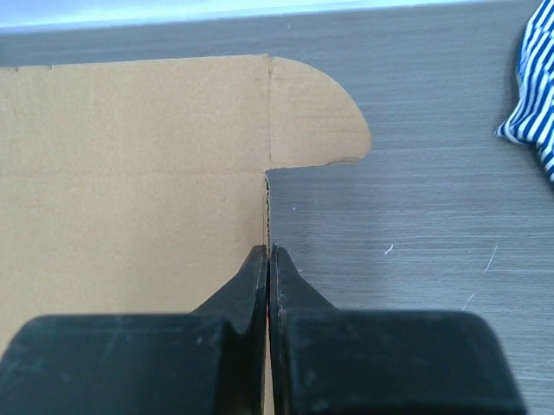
Seen from the camera, point column 451, row 293 lies further off than point column 294, row 115 by about 140mm.
Seen from the camera, point column 135, row 15 lies further off than point column 540, row 102 by about 126mm.
Seen from the camera, point column 312, row 284 lies further off than point column 170, row 274 by about 138mm.
Measured from the camera, point column 486, row 107 is 361mm away.
